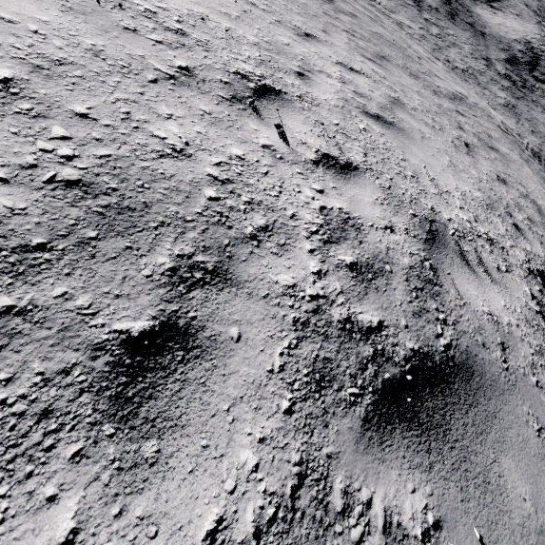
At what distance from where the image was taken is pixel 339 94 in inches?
168

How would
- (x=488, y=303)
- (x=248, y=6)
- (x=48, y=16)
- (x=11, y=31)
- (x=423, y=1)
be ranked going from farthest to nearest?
(x=423, y=1)
(x=248, y=6)
(x=488, y=303)
(x=48, y=16)
(x=11, y=31)

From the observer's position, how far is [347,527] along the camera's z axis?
1.09 m

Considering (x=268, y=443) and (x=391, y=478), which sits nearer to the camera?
(x=268, y=443)

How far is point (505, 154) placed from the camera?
8.83m

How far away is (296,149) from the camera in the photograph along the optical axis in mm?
2541

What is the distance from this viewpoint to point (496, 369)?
2129mm

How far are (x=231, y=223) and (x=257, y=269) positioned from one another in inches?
11.8

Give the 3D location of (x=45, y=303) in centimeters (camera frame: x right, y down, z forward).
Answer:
(-76, 11, 101)

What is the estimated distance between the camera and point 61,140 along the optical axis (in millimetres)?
1407

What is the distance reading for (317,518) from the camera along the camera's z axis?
3.47ft

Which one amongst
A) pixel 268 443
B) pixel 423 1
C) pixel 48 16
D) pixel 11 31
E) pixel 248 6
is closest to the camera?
pixel 268 443

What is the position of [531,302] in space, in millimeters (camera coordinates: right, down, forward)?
(2698, 317, 3205)

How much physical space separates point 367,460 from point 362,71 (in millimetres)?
6995

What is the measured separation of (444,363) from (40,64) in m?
2.86

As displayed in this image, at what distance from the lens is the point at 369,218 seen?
246 centimetres

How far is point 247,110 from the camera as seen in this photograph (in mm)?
2526

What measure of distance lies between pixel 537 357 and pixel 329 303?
7.22ft

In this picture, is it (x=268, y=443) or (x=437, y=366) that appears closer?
(x=268, y=443)

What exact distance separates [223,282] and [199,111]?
1.43 metres

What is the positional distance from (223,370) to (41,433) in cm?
57

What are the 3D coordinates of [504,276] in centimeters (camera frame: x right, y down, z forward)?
(247, 4, 326)
